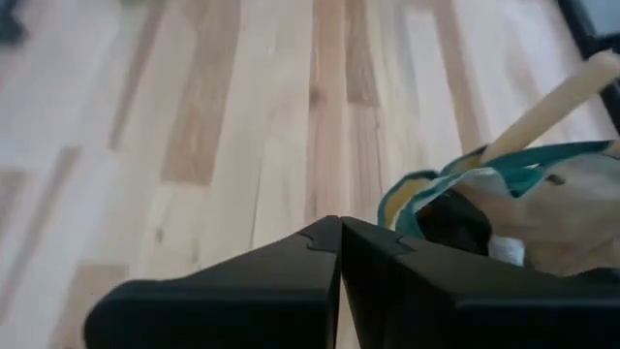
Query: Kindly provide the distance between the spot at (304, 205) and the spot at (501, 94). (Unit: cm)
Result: They're about 30.2 cm apart.
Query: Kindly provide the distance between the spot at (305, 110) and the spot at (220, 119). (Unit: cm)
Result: They're about 9.0 cm apart.
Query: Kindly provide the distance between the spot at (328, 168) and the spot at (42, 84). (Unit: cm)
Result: They're about 29.3 cm apart.
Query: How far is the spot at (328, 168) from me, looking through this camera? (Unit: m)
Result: I'd say 0.315 m.
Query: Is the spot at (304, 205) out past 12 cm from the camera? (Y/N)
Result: Y.
